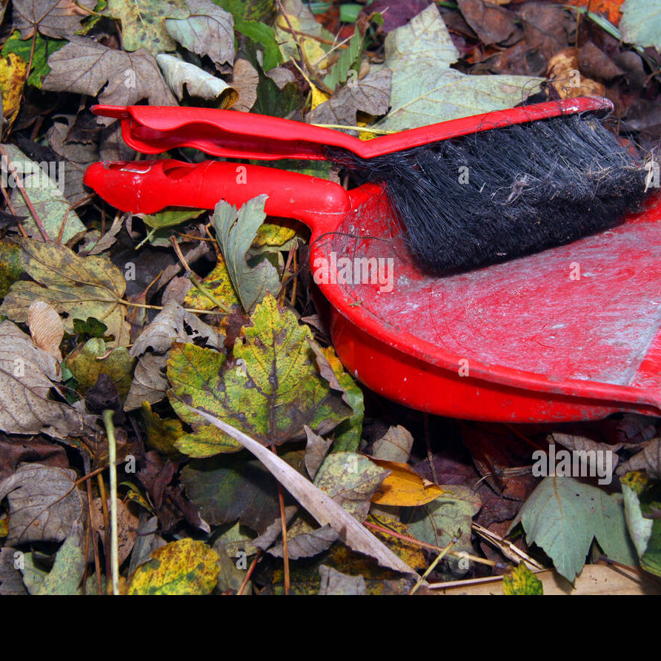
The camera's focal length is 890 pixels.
Pick the nearer of the leaf stem near <113, 503> and the brush handle near <304, 135>.
Answer:
the leaf stem
How far does the camera sit from the decaying leaf near <316, 501>? A rough figure will do.
Answer:
37 centimetres
the depth at point <599, 530>? A rough figure will do.
Answer:
39 centimetres
Which is nearer in depth, point <355, 523> or point <649, 224>?
Answer:
point <355, 523>
Give me the range from the camera to the red dustpan. A rough figure will do.
Answer:
43 centimetres
